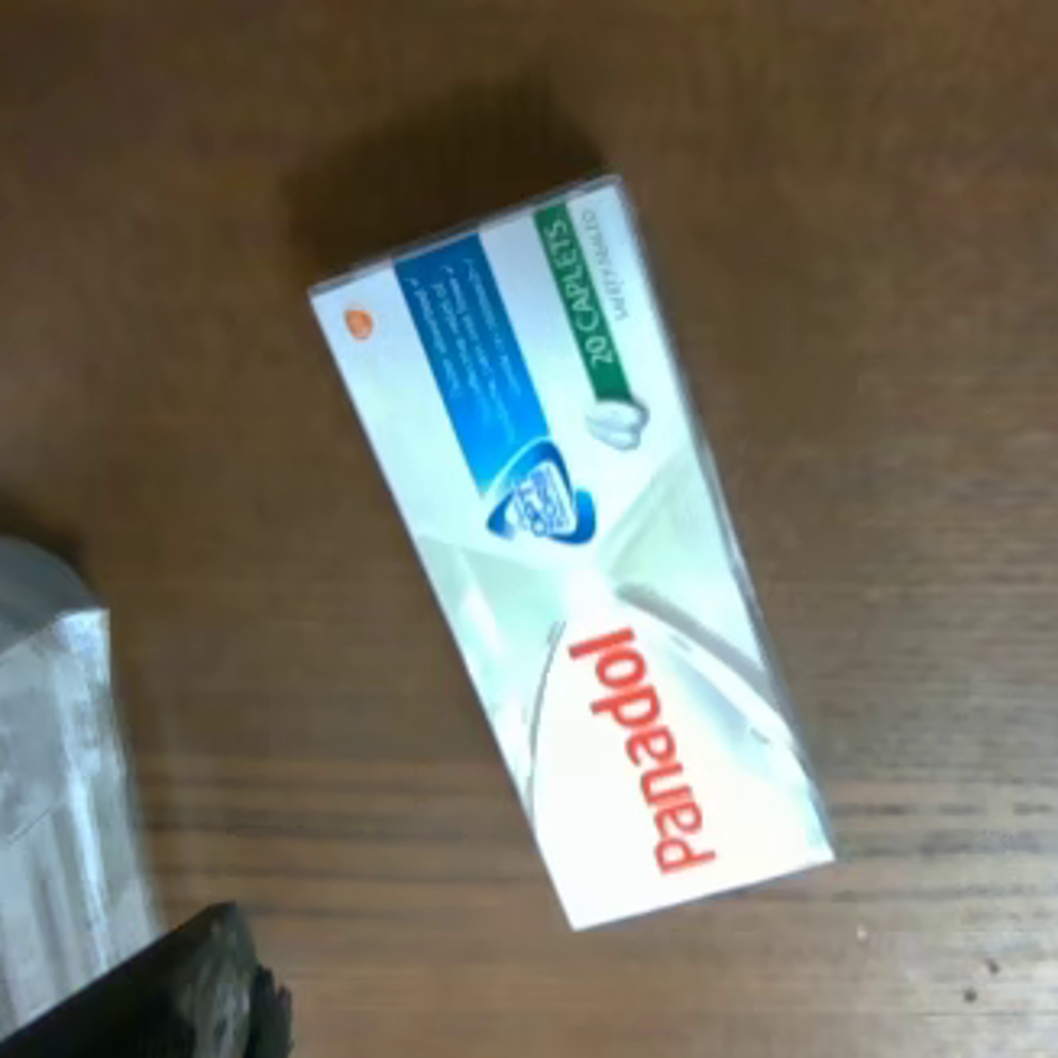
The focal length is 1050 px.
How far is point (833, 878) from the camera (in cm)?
21.7
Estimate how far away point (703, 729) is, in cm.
18.0
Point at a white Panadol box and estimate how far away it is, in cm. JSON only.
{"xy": [496, 334], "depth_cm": 16.3}
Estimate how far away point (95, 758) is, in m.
0.191
